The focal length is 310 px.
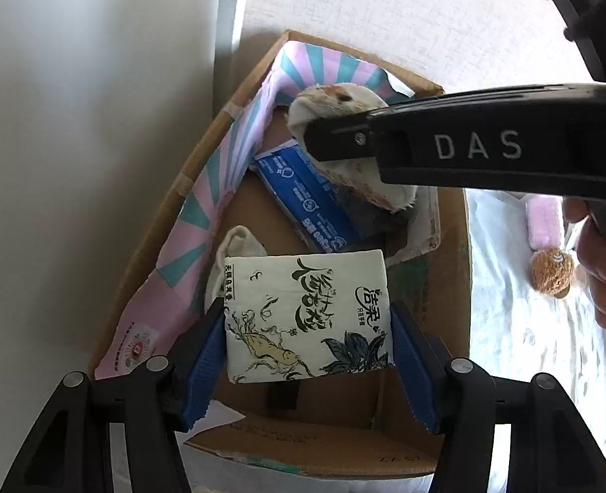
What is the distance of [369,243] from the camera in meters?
0.265

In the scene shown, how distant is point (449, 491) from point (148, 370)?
0.081 metres

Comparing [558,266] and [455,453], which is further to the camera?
[558,266]

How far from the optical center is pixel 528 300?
0.313m

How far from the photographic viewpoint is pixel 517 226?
14.12 inches

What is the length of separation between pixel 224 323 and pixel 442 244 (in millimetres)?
154

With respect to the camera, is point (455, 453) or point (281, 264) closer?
point (455, 453)

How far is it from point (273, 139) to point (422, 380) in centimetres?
28.6

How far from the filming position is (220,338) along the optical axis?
10.2cm

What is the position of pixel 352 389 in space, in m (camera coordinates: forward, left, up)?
(0.231, -0.041, -0.118)

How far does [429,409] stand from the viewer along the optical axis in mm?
65

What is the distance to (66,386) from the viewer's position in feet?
0.200

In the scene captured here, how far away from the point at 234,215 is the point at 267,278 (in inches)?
6.61

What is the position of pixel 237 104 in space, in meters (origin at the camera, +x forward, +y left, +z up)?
(0.204, 0.048, 0.104)

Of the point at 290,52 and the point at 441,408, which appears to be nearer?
the point at 441,408

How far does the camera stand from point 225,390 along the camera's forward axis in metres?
0.214

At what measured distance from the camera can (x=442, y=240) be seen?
19.5 cm

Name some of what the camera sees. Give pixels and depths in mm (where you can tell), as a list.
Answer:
- open cardboard box (452, 242): 186 mm
- pale patterned tabletop (539, 322): 304 mm
- white wall (62, 123)
- white tissue pack (305, 317): 109 mm
- small brown plush ball (553, 273): 308 mm
- blue packet (310, 202): 268 mm
